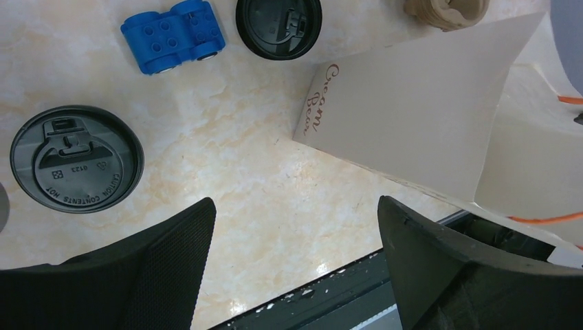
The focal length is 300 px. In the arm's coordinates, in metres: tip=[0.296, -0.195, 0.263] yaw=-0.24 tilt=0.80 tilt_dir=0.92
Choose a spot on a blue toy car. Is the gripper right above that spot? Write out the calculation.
Blue toy car: at (172, 37)
Going straight down, the gripper lands at: (221, 153)
Offset right in the image ~ -0.051 m
Offset up in the image ~ 0.124 m
Image right, in the arm's axes = (cos(yaw), sin(yaw)) = (cos(-0.24), sin(-0.24)) = (0.971, -0.238)
Image up, in the arm's axes = (-sin(yaw), cos(yaw)) = (0.238, 0.971)
Move = offset right * image right + offset up * image up = -0.051 * (0.971, -0.238) + 0.124 * (0.238, 0.971) = (-0.020, 0.133) m
Goal = tip + move = (0.296, -0.195) + (-0.020, 0.133) = (0.276, -0.062) m
Distance to move = sqrt((-0.020)**2 + 0.133**2) = 0.134 m
Lined up (within 0.02 m)? 0.134 >= 0.02, so no
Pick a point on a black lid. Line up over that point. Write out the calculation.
Black lid: at (75, 151)
Going straight down, the gripper lands at: (221, 153)
Offset right in the image ~ -0.127 m
Offset up in the image ~ 0.016 m
Image right, in the arm's axes = (cos(yaw), sin(yaw)) = (cos(-0.24), sin(-0.24)) = (0.971, -0.238)
Image up, in the arm's axes = (-sin(yaw), cos(yaw)) = (0.238, 0.971)
Move = offset right * image right + offset up * image up = -0.127 * (0.971, -0.238) + 0.016 * (0.238, 0.971) = (-0.120, 0.046) m
Goal = tip + move = (0.296, -0.195) + (-0.120, 0.046) = (0.176, -0.149) m
Distance to move = sqrt((-0.120)**2 + 0.046**2) = 0.129 m
Lined up to begin with (within 0.02 m)? 0.129 >= 0.02, so no
